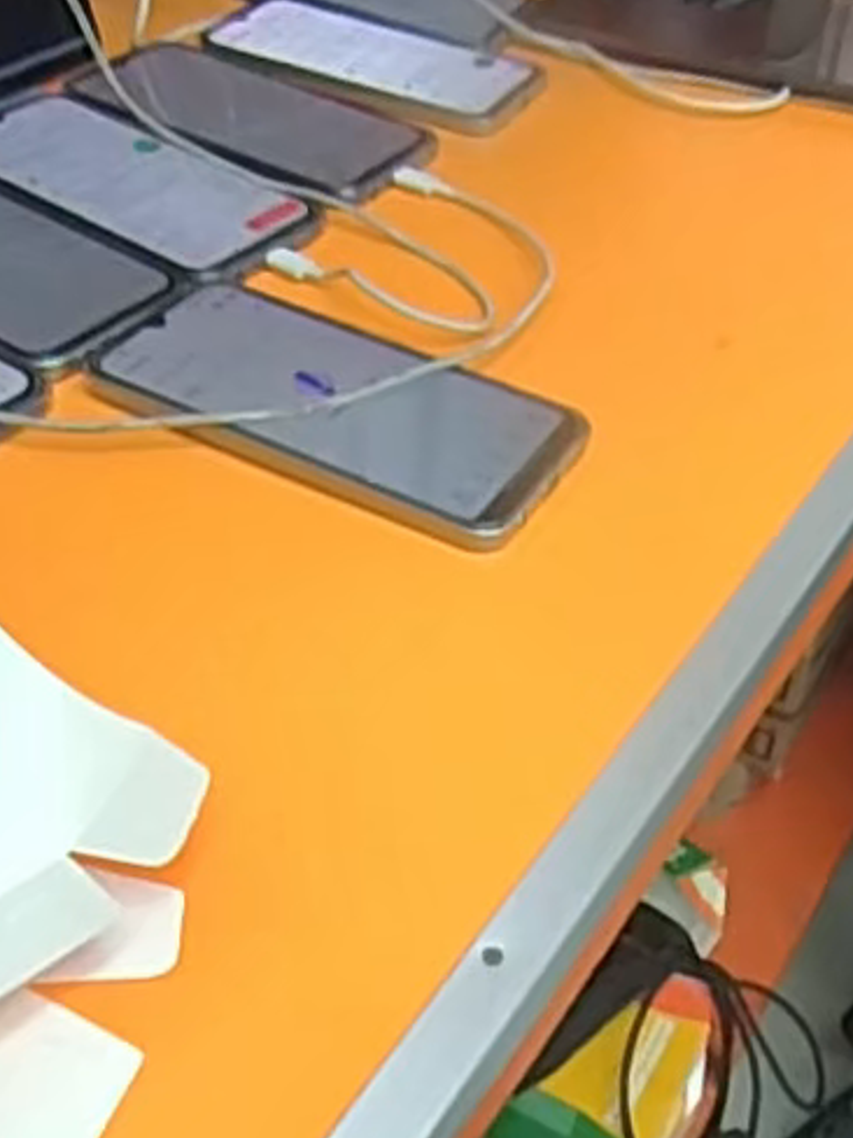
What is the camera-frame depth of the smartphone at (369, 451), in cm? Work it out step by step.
Edges: (141, 328), (550, 490)
Actual size across the line of sight ≈ 15.7 cm
Apparent size = √((550 − 141)² + (490 − 328)²) = 440 px
Focal length ≈ 1440 px
Depth = focal length × actual size ÷ apparent size = 1440 × 15.7 ÷ 440 = 51.4 cm
